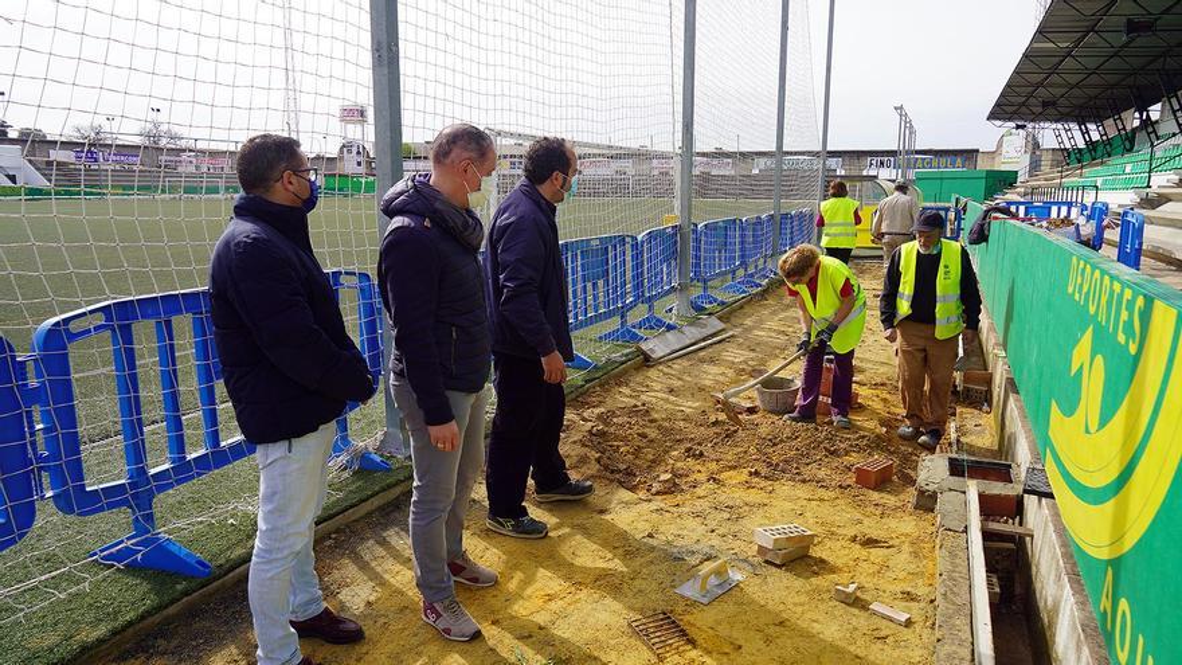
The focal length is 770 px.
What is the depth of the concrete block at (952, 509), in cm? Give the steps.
Endpoints: (951, 491), (951, 531)
Physical span ≈ 20.3 cm
Apparent span = 531 - 491 = 40 px
Depth = focal length · physical span / apparent span = 770 · 20.3 / 40 = 390.8 cm
